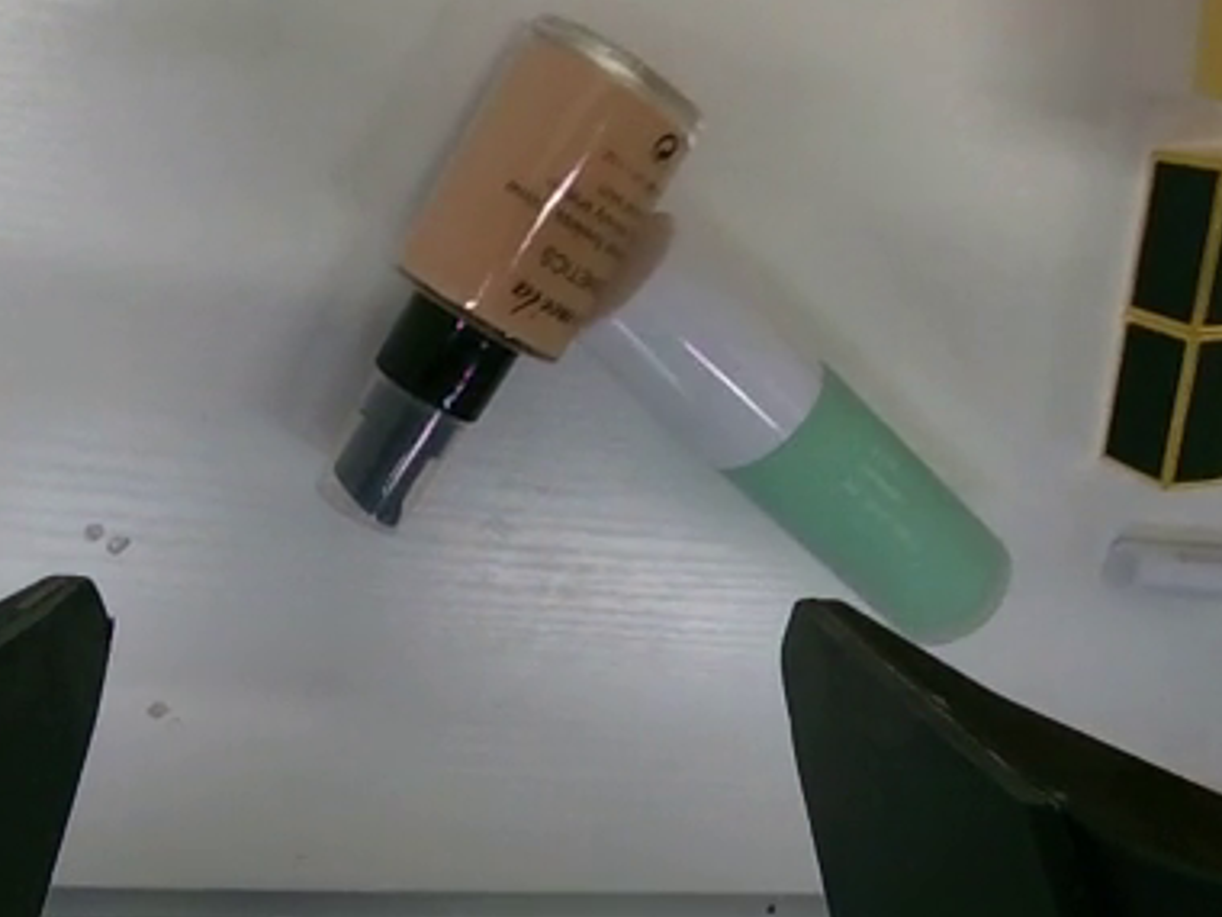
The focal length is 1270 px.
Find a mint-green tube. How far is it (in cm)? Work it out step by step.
Position in the image: (828, 477)
Edge pixels: (760, 507), (858, 396)
Apparent span = sqrt((858 - 760)^2 + (507 - 396)^2) = 148 px
True span: about 3.0 cm
Depth = focal length * true span / apparent span = 1270 * 3.0 / 148 = 25.7 cm
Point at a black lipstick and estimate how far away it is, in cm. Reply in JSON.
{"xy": [1191, 316], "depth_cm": 27.4}
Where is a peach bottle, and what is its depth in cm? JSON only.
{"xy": [538, 204], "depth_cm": 21.6}
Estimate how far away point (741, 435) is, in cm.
25.2
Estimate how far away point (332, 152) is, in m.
0.24
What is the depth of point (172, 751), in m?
0.27
